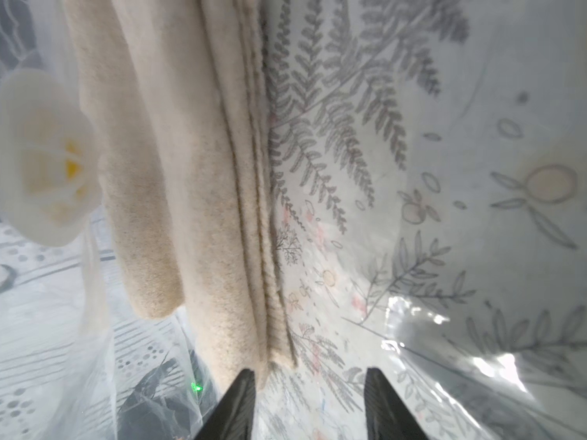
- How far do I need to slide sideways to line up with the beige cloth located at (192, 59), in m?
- Approximately 0.054 m to the left.
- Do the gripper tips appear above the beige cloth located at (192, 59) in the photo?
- No.
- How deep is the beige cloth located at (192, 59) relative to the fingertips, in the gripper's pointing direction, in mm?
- Around 74 mm to go.
